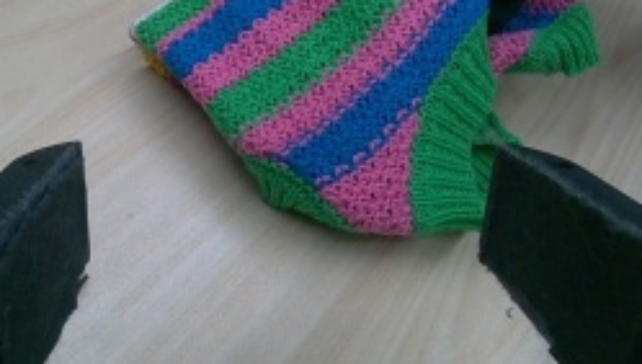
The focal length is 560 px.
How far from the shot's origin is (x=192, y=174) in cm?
18.6

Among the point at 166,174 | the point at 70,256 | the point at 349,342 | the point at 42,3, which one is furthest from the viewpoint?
the point at 42,3

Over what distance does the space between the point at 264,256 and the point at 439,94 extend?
74mm

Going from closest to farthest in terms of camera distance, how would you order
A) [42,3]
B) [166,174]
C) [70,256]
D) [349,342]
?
[70,256]
[349,342]
[166,174]
[42,3]

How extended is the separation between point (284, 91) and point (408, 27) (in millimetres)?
44

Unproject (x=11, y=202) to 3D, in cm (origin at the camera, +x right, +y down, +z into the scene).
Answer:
(-4.0, 0.3, 6.7)

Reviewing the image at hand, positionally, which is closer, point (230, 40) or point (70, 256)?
point (70, 256)

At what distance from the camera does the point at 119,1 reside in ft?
0.77

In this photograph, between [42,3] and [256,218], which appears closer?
[256,218]

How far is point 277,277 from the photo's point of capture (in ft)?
0.56

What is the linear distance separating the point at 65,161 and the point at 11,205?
0.01m

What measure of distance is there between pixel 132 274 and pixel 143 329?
0.055ft

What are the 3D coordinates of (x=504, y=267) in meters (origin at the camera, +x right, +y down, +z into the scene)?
(0.030, 0.014, 0.100)

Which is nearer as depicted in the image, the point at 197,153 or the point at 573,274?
the point at 573,274

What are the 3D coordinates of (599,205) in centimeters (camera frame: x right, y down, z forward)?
(3.6, 0.3, 8.0)

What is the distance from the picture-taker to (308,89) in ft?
0.59

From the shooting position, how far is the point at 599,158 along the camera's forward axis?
240mm

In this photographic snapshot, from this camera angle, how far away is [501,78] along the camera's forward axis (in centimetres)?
26.0

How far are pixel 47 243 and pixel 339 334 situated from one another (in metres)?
0.10

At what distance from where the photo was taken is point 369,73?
0.18 metres

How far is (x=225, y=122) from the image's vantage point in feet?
0.58

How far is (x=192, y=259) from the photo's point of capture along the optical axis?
0.545 ft
